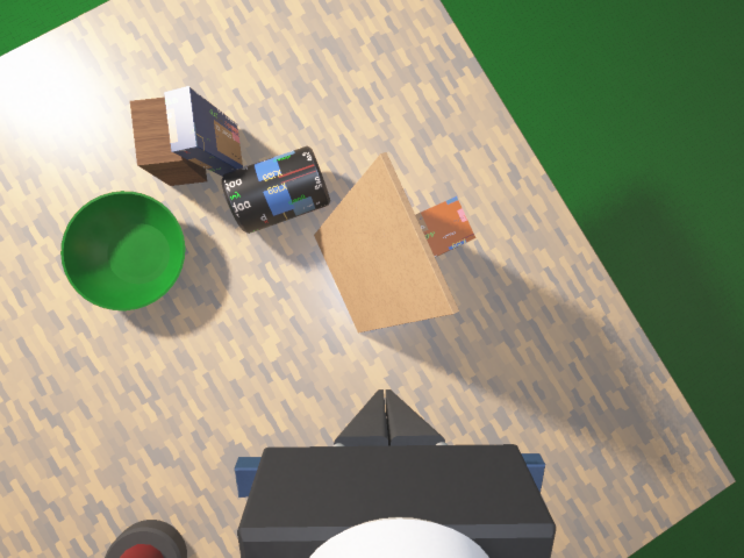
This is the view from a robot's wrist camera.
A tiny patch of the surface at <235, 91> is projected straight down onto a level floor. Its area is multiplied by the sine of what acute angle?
90°
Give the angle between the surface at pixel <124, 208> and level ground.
49°
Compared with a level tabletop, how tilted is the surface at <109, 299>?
57°
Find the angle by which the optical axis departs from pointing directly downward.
4°
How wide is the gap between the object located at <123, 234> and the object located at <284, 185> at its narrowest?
6.6 cm
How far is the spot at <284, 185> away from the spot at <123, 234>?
22.4 cm
